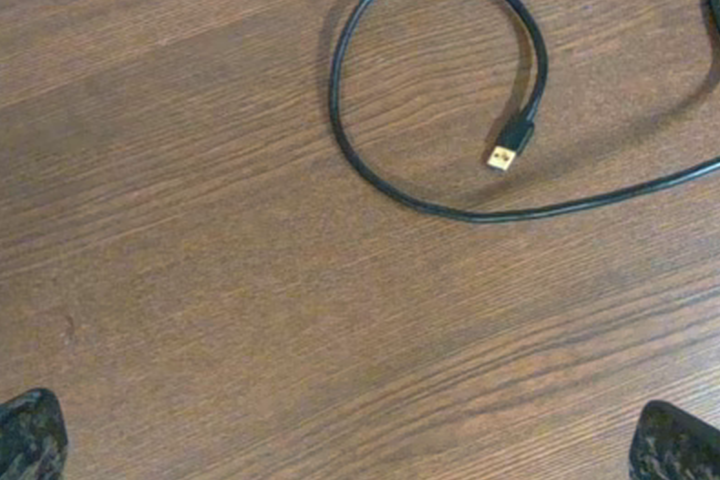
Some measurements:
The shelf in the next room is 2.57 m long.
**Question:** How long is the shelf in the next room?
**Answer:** 2.57 m

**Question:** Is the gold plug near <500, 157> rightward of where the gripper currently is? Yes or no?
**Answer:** yes

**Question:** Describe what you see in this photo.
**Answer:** A black cable with a gold-coloured metal connector lies in a loose loop on a brown wood-grain surface. The dark tips of a gripper show at the two bottom corners, and the rest of the surface is mostly bare.

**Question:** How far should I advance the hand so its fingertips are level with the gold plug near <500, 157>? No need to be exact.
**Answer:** It's 25 centimetres.

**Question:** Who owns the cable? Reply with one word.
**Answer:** Unknown

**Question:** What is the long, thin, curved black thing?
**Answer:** A USB cable

